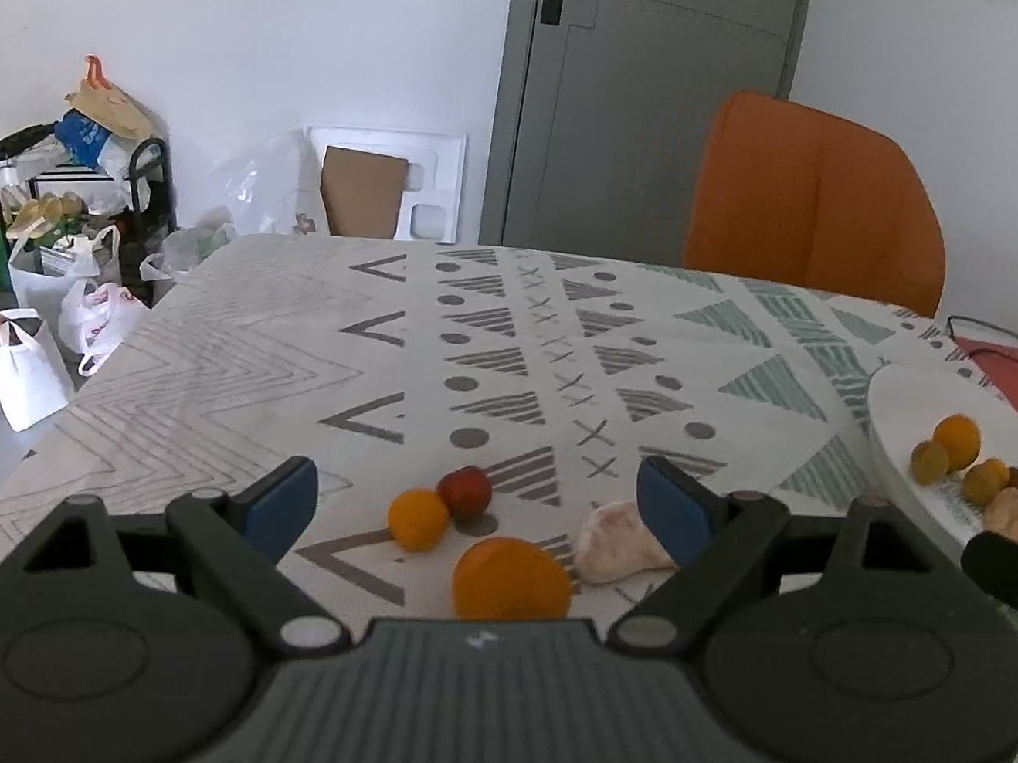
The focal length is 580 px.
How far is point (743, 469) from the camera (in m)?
0.279
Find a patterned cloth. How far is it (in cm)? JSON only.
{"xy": [398, 364], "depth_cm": 32.5}
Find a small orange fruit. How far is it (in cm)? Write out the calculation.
Position in the image: (419, 518)
Edge pixels: (396, 497), (439, 540)
Span in pixels = √((439 - 396)² + (540 - 497)²) = 61 px
True span ≈ 2.5 cm
Distance from the camera = focal length × true span / span in pixels = 580 × 2.5 / 61 = 23.8 cm
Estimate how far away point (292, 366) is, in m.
0.314
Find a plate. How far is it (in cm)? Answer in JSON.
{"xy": [908, 399], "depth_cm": 31.0}
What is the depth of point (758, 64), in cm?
145.5
